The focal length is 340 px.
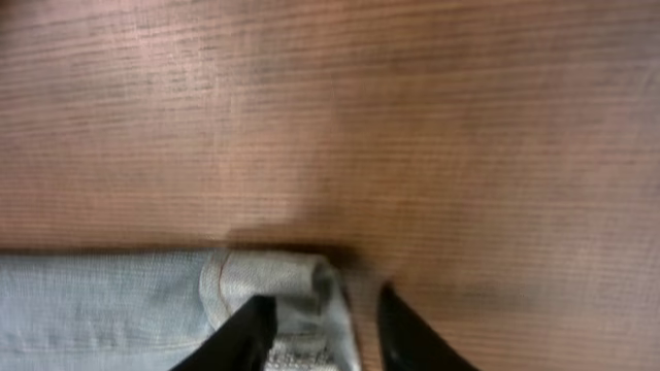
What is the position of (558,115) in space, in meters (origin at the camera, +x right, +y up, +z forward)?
(0.049, 0.014, 0.070)

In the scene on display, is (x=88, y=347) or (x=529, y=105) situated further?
(x=88, y=347)

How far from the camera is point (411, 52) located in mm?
71

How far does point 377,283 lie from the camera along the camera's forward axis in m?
0.094

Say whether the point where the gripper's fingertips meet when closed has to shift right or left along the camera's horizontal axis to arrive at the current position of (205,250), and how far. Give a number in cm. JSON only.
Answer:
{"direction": "left", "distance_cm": 3.7}

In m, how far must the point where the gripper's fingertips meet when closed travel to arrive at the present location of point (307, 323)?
0.008

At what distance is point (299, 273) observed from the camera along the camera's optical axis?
0.087 m

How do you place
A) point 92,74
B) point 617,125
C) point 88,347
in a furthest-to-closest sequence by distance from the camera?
point 88,347 → point 92,74 → point 617,125

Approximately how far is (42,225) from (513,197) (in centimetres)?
14.5

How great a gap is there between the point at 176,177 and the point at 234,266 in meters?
0.030

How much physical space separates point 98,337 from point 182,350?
32 millimetres

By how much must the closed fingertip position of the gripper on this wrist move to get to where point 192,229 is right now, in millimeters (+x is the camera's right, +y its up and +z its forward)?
(-40, 21, 5)

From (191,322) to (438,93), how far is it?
97 millimetres

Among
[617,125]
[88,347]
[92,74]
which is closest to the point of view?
[617,125]

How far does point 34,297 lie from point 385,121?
13.3 centimetres

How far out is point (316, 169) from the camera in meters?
0.085

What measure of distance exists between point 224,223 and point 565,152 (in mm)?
87

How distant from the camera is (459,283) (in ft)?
0.291

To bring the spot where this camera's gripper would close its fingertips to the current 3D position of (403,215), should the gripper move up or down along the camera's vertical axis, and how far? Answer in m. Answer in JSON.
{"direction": "up", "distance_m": 0.027}

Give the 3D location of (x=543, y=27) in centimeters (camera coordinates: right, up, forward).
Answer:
(4.2, 3.1, 6.5)

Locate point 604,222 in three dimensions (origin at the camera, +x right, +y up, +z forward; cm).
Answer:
(6.3, -0.9, 7.5)

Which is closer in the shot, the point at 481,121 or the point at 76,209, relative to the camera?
the point at 481,121

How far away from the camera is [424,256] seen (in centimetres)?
8.8

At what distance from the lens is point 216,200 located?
0.095m

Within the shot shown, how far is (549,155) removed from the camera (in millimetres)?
73

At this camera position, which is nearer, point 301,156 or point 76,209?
point 301,156

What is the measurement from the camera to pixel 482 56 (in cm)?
6.9
